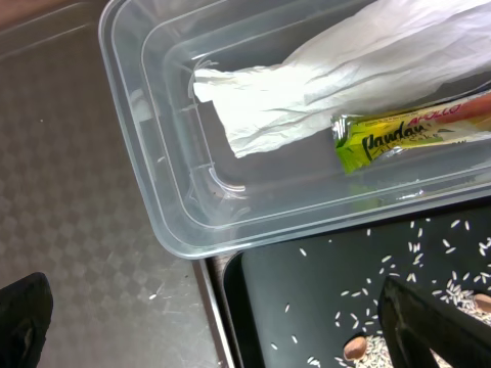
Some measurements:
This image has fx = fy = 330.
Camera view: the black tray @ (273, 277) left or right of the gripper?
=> Right, as far as I can tell.
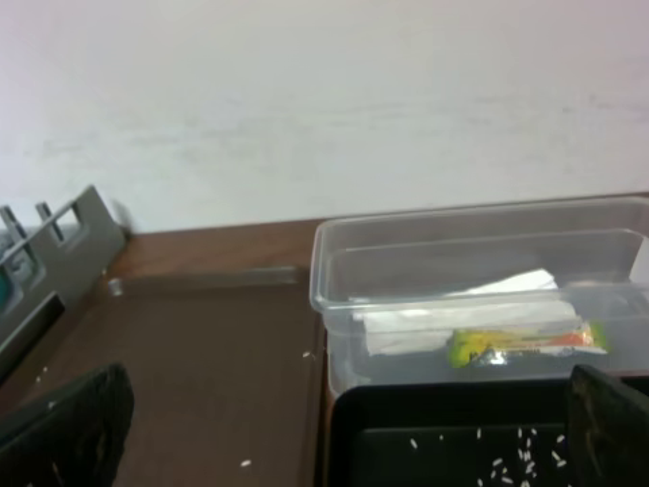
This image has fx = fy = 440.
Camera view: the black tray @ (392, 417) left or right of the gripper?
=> Right, as far as I can tell.
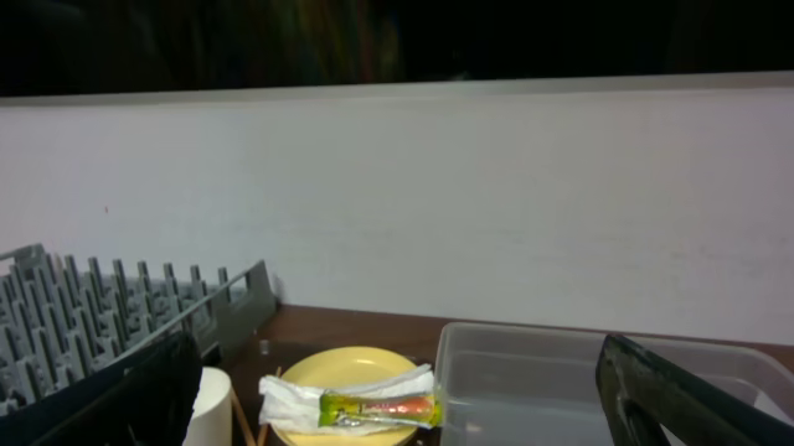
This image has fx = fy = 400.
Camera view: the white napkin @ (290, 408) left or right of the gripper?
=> Left, as far as I can tell.
